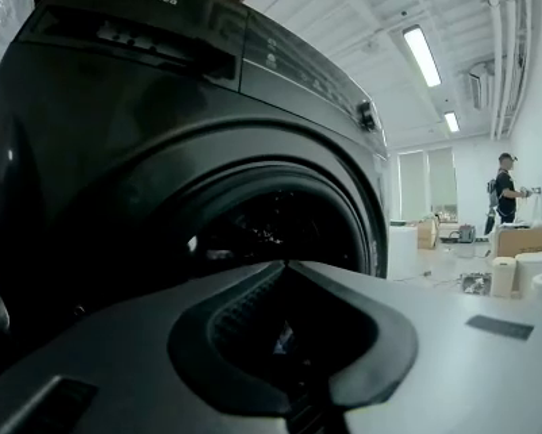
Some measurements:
Find the depth of pixel (418, 264). Reply in plain English.
=> It's 302.9 centimetres away.
Work out which of pixel (92, 169) and pixel (399, 87) is closer to the camera. Reply in plain English.
=> Pretty sure it's pixel (92, 169).
Which is closest to the camera between pixel (358, 233) and pixel (300, 26)? Reply in plain English.
=> Should be pixel (358, 233).
